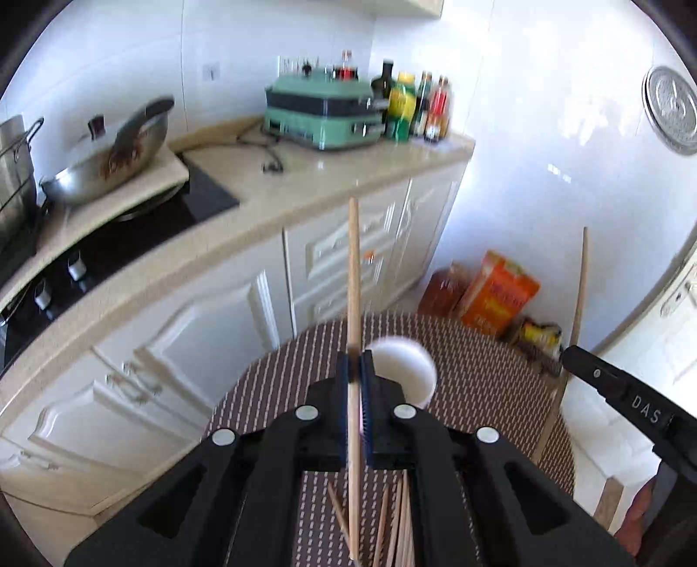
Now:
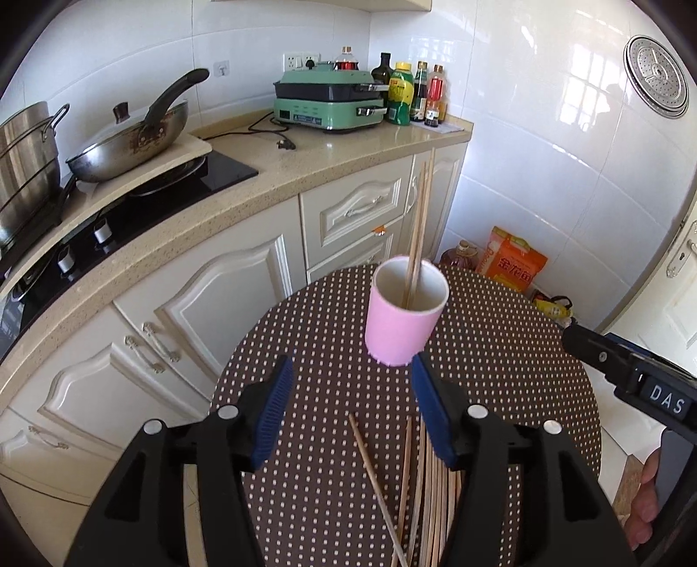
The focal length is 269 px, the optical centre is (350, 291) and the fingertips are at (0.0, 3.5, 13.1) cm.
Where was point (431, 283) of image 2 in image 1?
[423, 368]
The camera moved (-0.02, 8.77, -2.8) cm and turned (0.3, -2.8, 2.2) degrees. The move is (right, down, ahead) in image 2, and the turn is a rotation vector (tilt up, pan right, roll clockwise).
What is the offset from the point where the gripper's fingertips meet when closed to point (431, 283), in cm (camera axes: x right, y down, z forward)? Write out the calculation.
In image 1: (423, 368)
Lens distortion: small
Corrected for the turn = (423, 368) rotated by (-0.3, 2.8, -2.2) degrees = (440, 368)
Shift in y = 368 − 283 = 85 px
Pixels from centre = 368 − 291 = 77 px
Depth = (focal length × move down − pixels from centre × move ahead) ÷ shift = (269 × 8.77 − 77 × (-2.8)) ÷ 85 = (2359.13 − (-215.6)) ÷ 85 = 2574.73 ÷ 85 = 30.3 cm
Right of the camera ≈ 9.4 cm
Down from the camera ≈ -1.0 cm
Offset = (right, down, depth) − fingertips = (9.4, -1.0, 30.3) − (0.0, 3.5, 13.1) = (9.4, -4.5, 17.2) cm
Between the fingers? no
